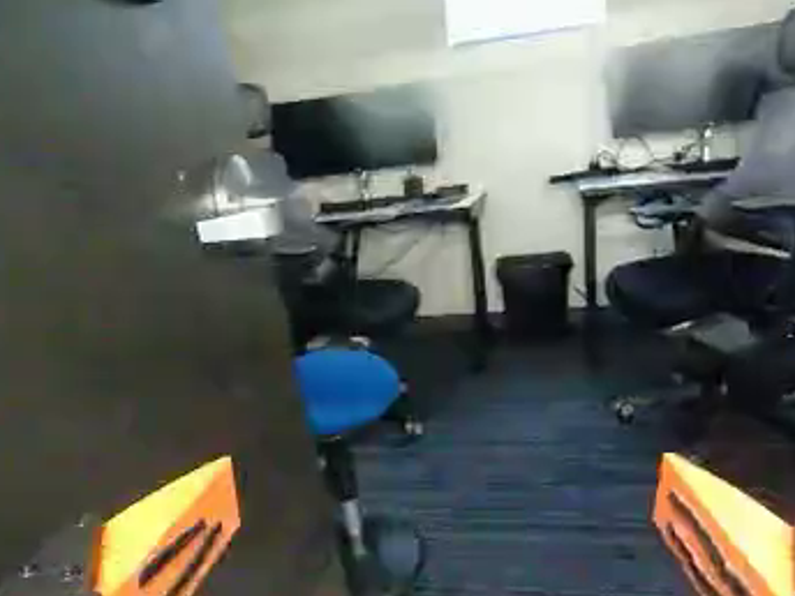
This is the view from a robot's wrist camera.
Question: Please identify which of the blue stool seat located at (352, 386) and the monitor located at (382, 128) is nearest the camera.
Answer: The blue stool seat

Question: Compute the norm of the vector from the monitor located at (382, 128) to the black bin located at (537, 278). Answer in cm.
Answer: 102.7 centimeters

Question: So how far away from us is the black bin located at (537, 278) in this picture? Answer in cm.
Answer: 264.0 centimeters

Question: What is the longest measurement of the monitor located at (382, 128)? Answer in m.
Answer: 0.805 meters

